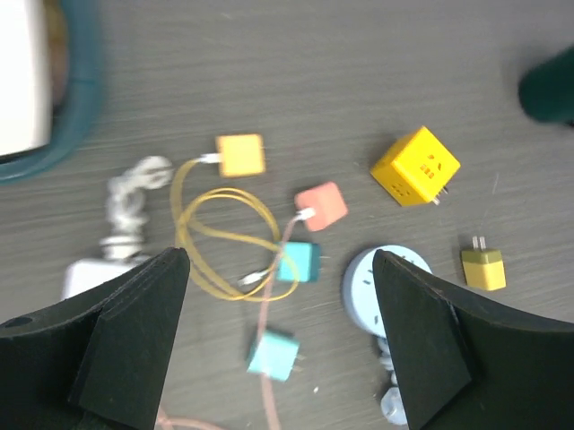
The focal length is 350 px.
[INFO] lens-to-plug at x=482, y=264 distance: 0.399 m
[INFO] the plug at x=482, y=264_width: 0.042 m
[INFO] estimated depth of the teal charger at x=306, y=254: 0.369 m
